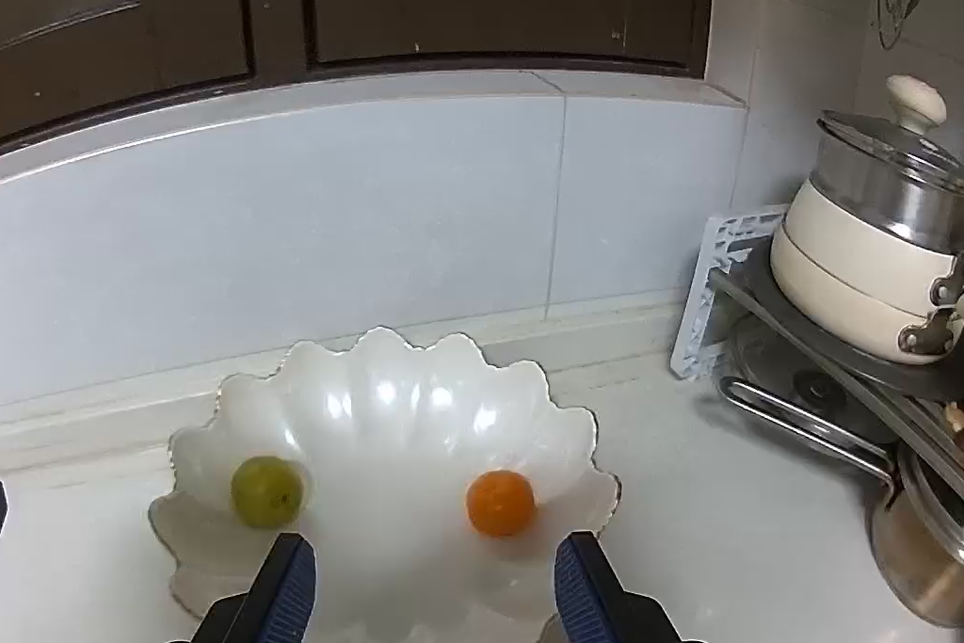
Prompt: Can you tell me if the orange fruit at (502,505) is narrow enough for a gripper that opens to 9.7 centimeters? Write 1 for yes and 0 for no.
Response: 1

Prompt: To be centred horizontally in the shot, must the green fruit at (266,483) move to the right or to the left?
Response: Right

Prompt: Across the image, toward the orange fruit at (502,505), which way does the green fruit at (266,483) need to go? Left or right?
Response: Right

Prompt: camera frame: the location of the green fruit at (266,483) relative to the scalloped white bowl at (387,427), as left/right, up/down, forward/back distances? In centimetres, please.
Response: 7.1 centimeters to the left, 3.1 centimeters down, 8.5 centimeters back

